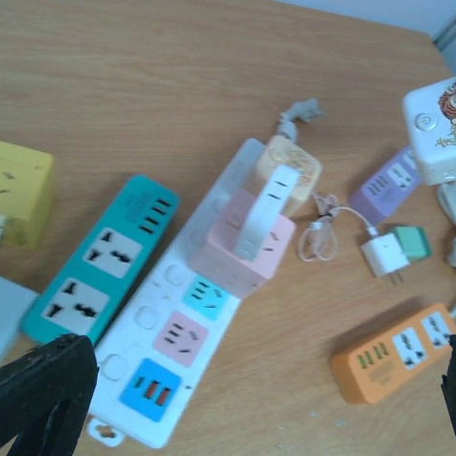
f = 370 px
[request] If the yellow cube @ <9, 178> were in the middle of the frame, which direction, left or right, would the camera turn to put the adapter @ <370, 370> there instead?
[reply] right
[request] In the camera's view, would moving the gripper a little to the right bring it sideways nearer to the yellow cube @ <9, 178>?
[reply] no
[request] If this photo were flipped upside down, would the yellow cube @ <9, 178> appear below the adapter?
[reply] yes
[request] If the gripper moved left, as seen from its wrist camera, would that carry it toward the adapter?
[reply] no
